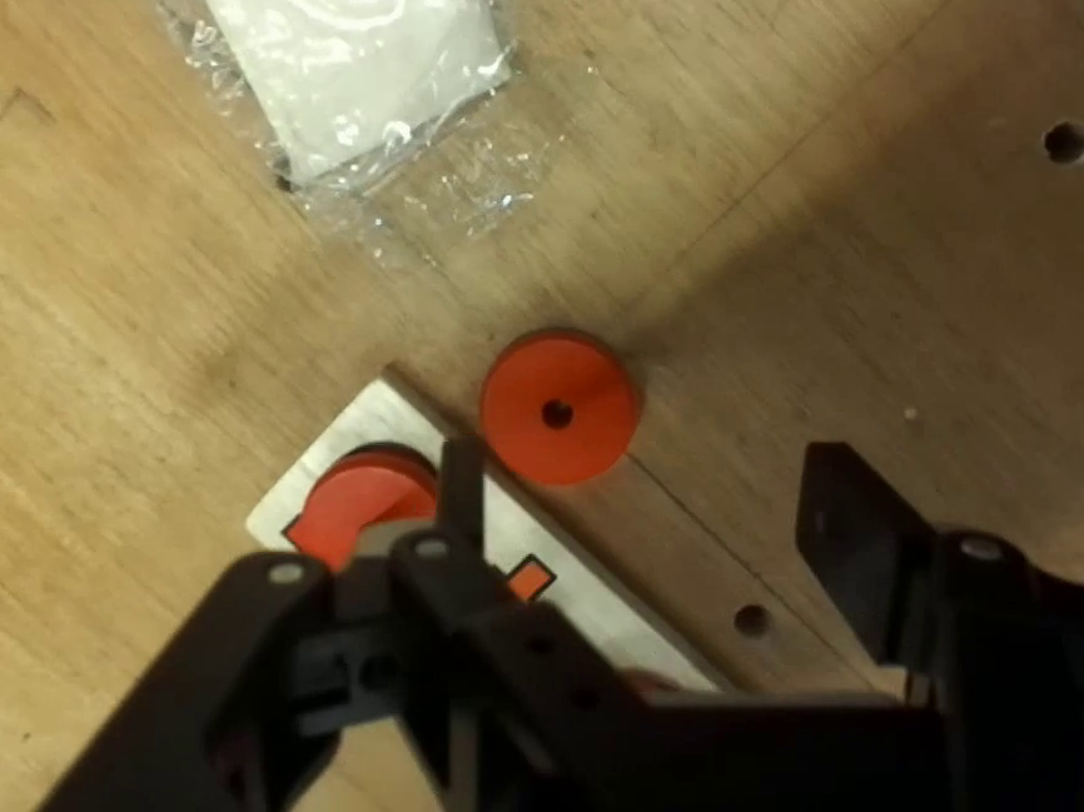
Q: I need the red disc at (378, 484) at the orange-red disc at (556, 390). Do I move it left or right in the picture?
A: right
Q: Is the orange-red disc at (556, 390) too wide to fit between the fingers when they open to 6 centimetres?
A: no
